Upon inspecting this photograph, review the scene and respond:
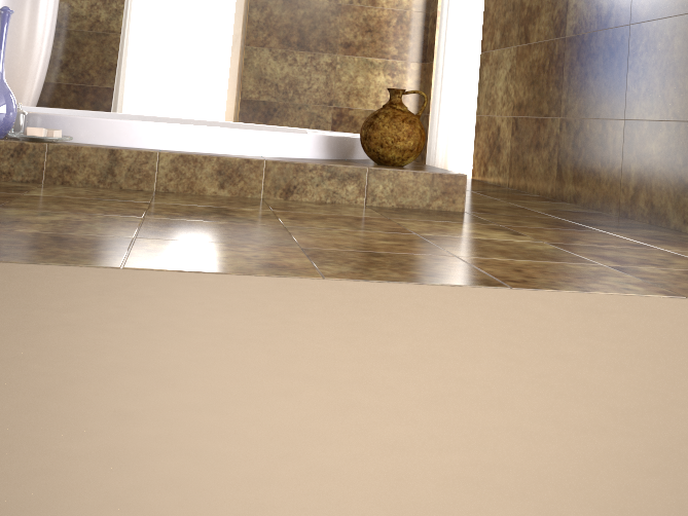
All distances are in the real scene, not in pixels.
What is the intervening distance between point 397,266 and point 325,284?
263 mm

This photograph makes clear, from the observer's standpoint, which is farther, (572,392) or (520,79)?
(520,79)

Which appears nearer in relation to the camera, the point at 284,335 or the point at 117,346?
the point at 117,346

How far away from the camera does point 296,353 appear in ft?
3.51

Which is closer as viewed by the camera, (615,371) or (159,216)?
(615,371)

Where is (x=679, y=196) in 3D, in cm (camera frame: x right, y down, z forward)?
(109, -20, 291)

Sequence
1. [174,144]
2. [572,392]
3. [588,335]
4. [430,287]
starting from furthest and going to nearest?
[174,144], [430,287], [588,335], [572,392]

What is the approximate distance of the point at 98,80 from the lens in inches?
226

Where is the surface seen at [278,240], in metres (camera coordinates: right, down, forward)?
(-0.14, -0.04, 1.95)

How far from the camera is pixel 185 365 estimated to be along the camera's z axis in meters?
0.99

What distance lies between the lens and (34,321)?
1112 mm

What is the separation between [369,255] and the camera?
72.6 inches

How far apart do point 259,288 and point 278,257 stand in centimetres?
30

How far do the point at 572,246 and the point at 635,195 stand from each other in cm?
104

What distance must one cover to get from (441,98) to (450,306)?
4.23 m

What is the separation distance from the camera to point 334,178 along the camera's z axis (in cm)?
288

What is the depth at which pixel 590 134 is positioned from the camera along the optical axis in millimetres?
3547

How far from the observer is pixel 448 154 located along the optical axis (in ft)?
17.4

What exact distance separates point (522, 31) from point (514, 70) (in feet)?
0.68

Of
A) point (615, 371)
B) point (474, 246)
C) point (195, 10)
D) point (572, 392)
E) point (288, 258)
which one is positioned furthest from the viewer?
point (195, 10)

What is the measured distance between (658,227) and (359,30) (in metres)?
3.45

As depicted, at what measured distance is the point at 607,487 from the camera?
0.76 meters

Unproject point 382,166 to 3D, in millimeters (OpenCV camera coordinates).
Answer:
(130, -310, 3044)
